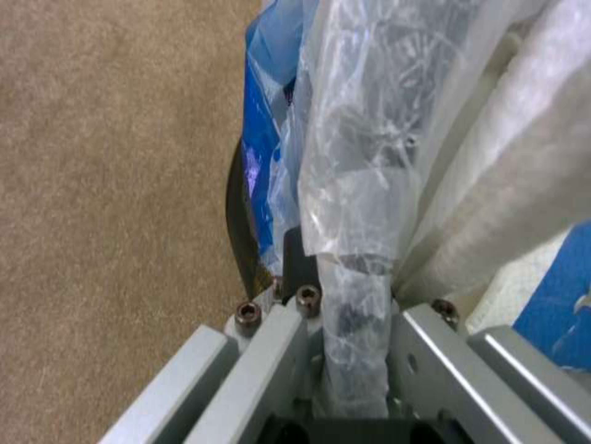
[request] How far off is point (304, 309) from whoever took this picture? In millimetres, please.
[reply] 101 mm.
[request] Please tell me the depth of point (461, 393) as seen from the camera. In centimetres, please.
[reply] 6.8 cm.
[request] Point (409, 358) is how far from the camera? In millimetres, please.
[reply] 88 mm.
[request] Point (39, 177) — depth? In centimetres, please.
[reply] 32.6 cm.
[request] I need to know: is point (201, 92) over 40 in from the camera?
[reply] No.
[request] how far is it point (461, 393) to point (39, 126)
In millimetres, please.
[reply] 445 mm.
